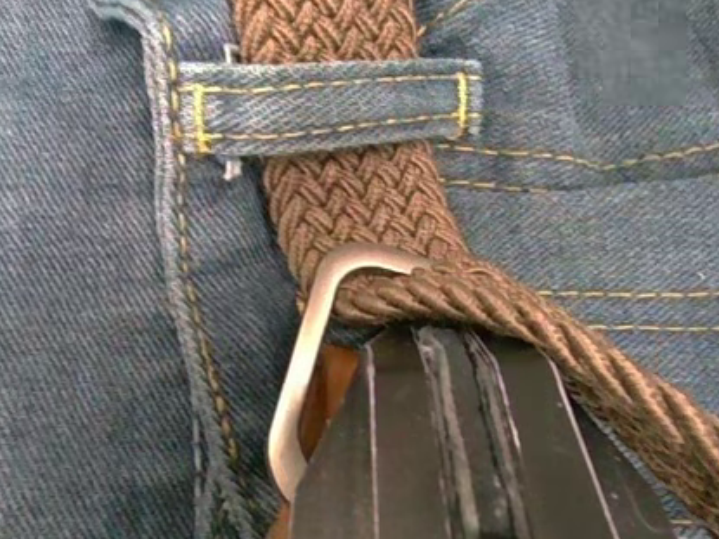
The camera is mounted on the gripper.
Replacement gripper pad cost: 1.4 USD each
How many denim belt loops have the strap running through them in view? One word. One
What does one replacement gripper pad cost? A replacement gripper pad costs 1.4 USD.
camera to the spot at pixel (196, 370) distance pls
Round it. Around 10 centimeters.
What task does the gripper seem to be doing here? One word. Unbuckling
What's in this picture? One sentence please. A dark gripper is up against a brown braided belt with a metal buckle, which runs through a loop on a pair of blue jeans.
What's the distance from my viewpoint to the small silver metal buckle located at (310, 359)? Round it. Around 8 centimeters.
